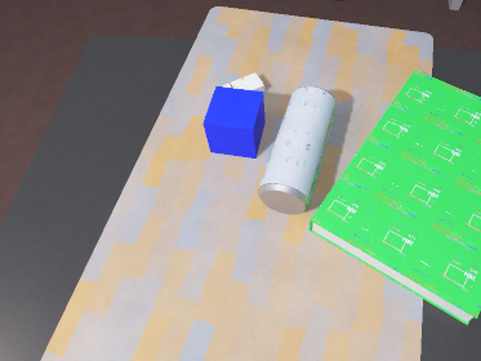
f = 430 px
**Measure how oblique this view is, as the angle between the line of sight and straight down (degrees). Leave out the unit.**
31

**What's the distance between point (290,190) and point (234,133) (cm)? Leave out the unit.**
9.2

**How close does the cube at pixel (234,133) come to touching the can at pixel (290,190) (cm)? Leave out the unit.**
2.0

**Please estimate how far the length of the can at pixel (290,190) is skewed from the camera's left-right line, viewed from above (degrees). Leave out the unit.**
71

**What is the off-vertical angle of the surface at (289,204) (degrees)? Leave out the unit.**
0

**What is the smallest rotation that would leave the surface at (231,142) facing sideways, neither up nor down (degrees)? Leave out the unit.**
0

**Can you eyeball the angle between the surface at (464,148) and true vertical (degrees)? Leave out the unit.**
90

